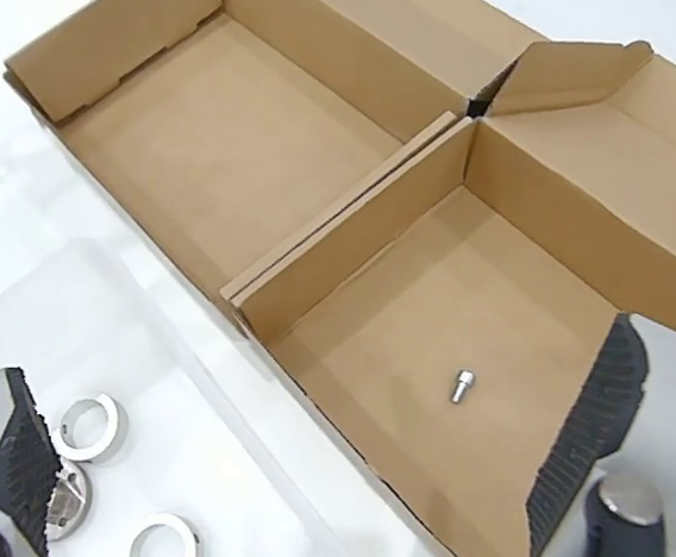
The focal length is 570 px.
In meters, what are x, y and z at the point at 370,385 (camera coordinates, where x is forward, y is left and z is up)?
(0.389, -0.018, -0.073)

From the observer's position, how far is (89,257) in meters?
0.35

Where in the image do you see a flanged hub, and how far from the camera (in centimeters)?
(73,507), 35.9 centimeters

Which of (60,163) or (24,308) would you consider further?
(60,163)

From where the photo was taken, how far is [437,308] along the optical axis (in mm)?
410

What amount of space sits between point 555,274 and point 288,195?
215 mm

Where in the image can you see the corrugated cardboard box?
(667, 307)

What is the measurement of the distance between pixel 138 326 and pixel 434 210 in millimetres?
243

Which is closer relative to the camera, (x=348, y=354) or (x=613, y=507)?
(x=613, y=507)

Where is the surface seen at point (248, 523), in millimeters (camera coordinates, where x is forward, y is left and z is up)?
(354, 62, -157)

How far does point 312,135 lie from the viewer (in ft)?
1.64

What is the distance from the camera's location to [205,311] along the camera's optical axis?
1.413 ft

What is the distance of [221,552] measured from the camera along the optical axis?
346 mm

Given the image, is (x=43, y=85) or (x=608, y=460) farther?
(x=43, y=85)

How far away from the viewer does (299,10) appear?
1.660 feet

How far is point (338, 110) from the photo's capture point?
510mm

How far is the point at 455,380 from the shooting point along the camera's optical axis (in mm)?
383

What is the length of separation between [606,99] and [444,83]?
195mm

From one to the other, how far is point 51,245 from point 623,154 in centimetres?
46.1
